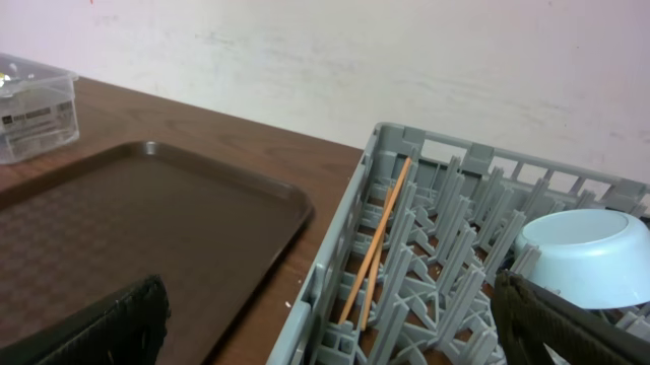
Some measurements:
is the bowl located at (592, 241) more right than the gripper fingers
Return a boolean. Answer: True
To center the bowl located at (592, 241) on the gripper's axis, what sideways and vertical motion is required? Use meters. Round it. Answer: 0.22 meters to the right, 0.09 meters down
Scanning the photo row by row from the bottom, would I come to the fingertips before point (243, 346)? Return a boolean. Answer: False
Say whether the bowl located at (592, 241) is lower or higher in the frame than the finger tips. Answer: Higher
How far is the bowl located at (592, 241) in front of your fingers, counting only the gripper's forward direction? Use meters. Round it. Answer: 0.16 meters
